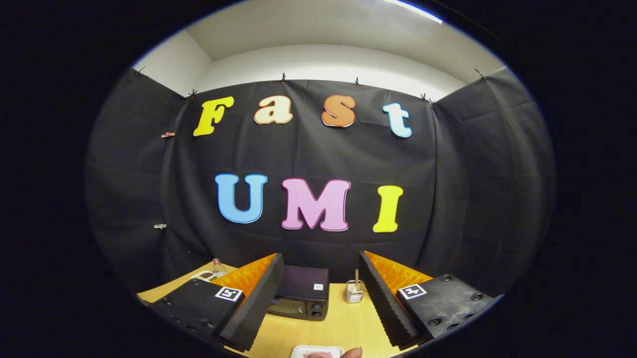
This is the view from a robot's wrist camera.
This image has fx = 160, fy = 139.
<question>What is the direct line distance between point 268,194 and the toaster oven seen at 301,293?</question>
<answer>about 55.1 centimeters</answer>
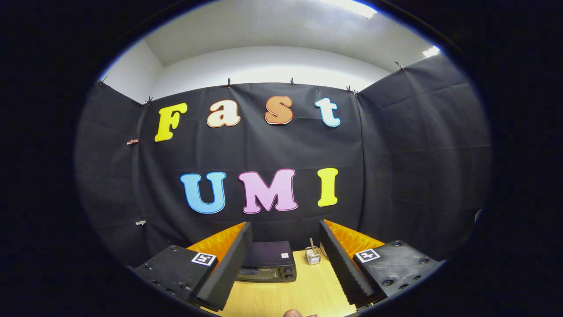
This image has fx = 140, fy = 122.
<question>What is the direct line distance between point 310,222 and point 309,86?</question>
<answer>about 107.5 centimeters</answer>
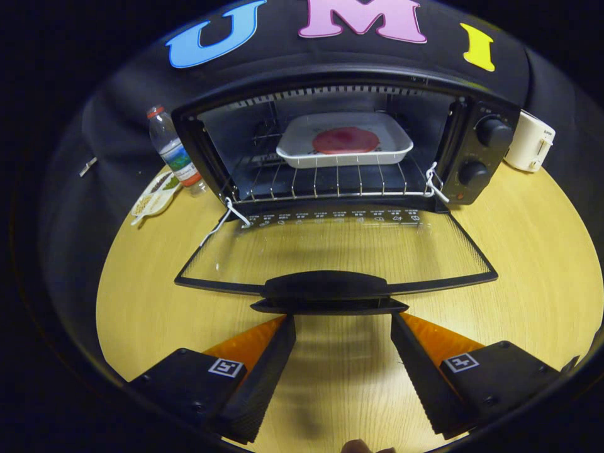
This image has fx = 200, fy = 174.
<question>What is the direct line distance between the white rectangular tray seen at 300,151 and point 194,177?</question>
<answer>about 19.7 centimeters</answer>
